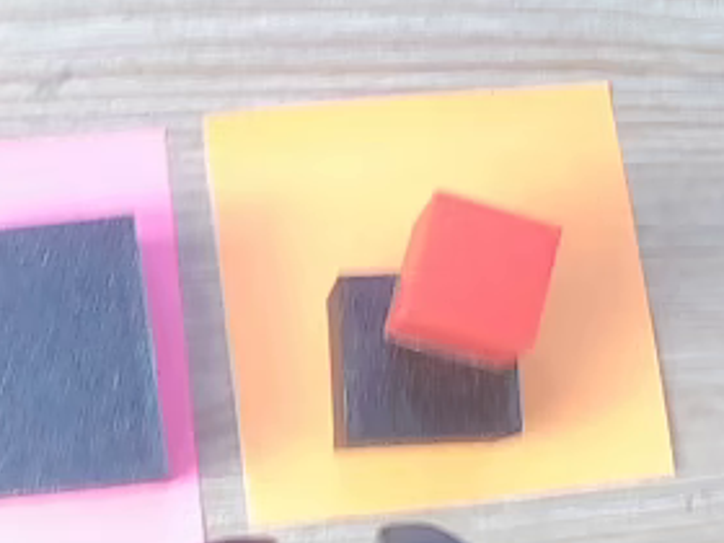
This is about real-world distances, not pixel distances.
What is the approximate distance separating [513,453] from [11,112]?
16.9cm

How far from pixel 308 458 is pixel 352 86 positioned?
0.11 metres

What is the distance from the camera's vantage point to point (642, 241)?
1.104ft

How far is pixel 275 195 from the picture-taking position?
1.087 feet

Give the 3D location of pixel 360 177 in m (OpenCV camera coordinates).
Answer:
(0.000, -0.027, 0.336)

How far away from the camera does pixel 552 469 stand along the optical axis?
12.38 inches

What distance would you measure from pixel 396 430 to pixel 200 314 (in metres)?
0.06

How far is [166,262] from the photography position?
12.64 inches

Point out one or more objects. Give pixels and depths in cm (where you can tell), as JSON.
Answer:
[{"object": "medium black block", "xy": [11, 358]}, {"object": "small dark grey block", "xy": [417, 381], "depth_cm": 29.9}, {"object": "tiny red cube", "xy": [471, 272]}]

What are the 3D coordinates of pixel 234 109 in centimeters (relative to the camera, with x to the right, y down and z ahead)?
(-3.6, -4.6, 33.2)

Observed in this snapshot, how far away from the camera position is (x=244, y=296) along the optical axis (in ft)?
1.06

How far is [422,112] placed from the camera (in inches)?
13.41

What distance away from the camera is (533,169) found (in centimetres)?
34.1

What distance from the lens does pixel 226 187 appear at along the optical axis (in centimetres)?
33.1

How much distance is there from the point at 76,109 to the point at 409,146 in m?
0.10
